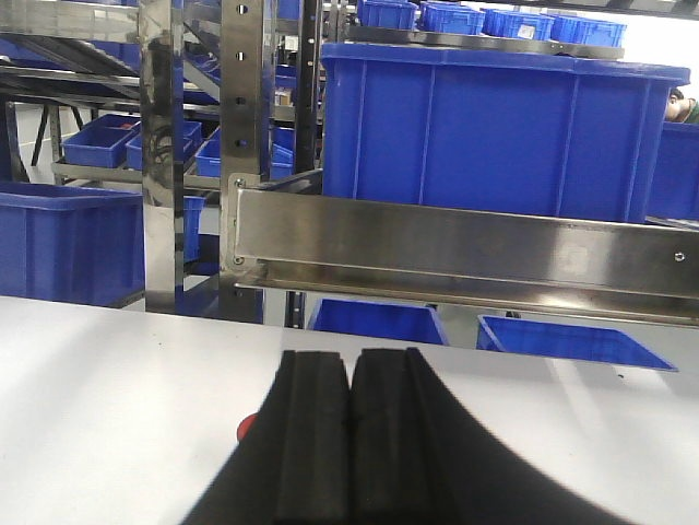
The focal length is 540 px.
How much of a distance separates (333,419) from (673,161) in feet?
3.625

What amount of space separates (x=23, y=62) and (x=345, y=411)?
1.149 m

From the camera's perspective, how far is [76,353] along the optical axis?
0.545 m

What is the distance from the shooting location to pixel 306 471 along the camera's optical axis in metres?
0.076

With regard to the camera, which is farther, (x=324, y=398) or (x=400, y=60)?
(x=400, y=60)

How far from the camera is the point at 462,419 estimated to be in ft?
0.290

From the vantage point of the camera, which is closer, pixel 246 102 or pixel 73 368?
pixel 73 368

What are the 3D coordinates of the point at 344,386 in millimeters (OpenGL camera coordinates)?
(-1, -26, -101)

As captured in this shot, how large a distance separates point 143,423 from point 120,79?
27.72 inches

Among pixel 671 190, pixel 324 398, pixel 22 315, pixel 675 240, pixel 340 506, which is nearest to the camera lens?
pixel 340 506

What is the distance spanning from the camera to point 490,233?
21.01 inches

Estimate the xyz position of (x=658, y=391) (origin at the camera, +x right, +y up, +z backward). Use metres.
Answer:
(0.325, -0.152, -0.570)

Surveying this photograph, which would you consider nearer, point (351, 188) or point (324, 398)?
point (324, 398)

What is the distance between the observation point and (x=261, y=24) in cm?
60.6

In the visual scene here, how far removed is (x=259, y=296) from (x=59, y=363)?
257mm

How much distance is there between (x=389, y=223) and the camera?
53.6 centimetres

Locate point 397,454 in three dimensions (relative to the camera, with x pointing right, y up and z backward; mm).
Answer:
(7, -32, -83)

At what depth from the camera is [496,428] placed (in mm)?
485

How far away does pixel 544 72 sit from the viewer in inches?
20.31

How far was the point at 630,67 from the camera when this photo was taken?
506 millimetres

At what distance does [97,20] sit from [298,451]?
62.8 centimetres

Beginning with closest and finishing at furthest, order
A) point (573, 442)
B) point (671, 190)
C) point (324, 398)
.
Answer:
point (324, 398)
point (573, 442)
point (671, 190)

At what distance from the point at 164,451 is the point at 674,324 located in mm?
508
